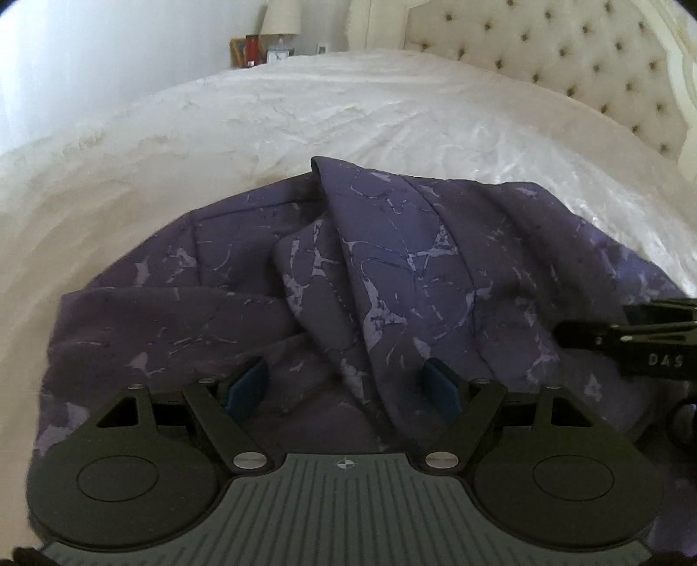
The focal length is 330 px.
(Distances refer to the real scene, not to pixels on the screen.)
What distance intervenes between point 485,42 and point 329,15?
750 millimetres

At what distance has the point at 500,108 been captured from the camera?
679 millimetres

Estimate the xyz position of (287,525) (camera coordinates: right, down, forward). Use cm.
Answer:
(-1.0, 4.1, 4.5)

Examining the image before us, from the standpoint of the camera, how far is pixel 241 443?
0.07 m

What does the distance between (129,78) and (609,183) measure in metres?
1.55

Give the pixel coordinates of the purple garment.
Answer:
(392, 269)

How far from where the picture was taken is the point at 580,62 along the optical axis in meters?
0.75

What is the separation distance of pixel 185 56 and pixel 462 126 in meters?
1.25

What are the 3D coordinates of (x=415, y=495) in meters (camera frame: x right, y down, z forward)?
(0.013, 0.039, 0.052)

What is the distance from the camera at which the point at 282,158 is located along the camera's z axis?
1.066 ft

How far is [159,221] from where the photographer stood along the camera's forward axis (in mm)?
229

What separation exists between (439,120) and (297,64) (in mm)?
553

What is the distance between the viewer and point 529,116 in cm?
66.9

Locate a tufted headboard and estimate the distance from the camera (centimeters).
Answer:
[566,56], 76.6 centimeters

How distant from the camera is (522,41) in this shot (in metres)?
0.83

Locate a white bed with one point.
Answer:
[392, 113]

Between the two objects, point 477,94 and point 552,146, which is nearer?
point 552,146

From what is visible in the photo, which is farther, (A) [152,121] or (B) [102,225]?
(A) [152,121]

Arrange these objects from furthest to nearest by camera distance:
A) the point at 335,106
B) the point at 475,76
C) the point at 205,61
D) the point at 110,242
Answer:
1. the point at 205,61
2. the point at 475,76
3. the point at 335,106
4. the point at 110,242

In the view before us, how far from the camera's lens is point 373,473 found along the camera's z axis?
0.193 feet
